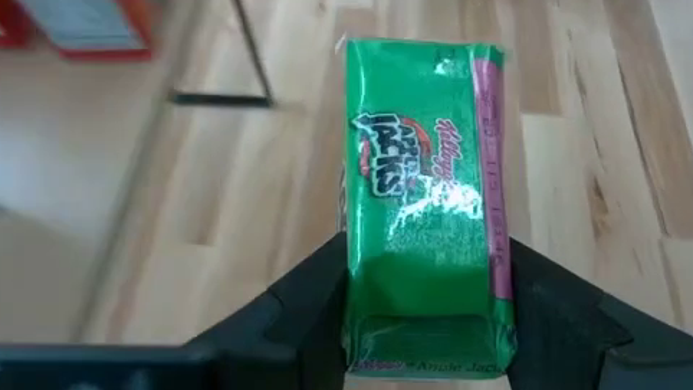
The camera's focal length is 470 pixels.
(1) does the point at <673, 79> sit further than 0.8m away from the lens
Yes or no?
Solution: no
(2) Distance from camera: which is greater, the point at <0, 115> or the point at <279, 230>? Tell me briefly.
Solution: The point at <279, 230>, by depth.
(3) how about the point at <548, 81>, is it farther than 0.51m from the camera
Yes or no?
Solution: no
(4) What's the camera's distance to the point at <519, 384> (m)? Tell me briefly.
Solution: Estimated at 0.08m.
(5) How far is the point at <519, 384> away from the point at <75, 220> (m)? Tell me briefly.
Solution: 0.17m
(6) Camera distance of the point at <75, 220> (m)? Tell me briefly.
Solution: I'd estimate 0.19m.
